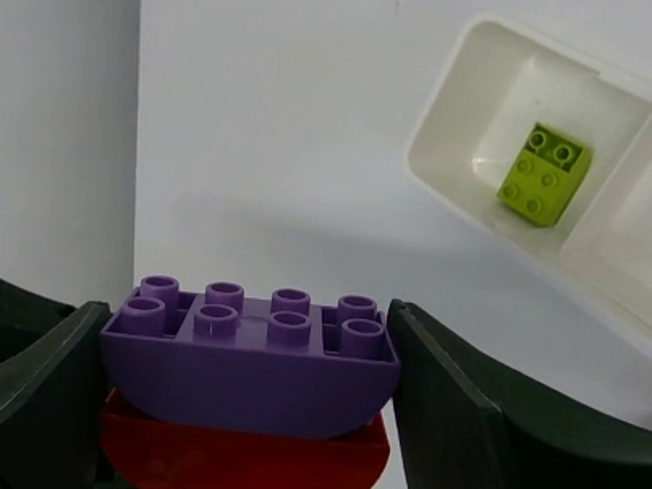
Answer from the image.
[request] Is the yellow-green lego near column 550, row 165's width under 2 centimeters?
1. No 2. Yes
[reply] 1
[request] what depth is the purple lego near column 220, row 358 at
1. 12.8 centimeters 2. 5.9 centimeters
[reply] 1
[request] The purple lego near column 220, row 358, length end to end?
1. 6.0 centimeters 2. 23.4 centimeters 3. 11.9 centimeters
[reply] 1
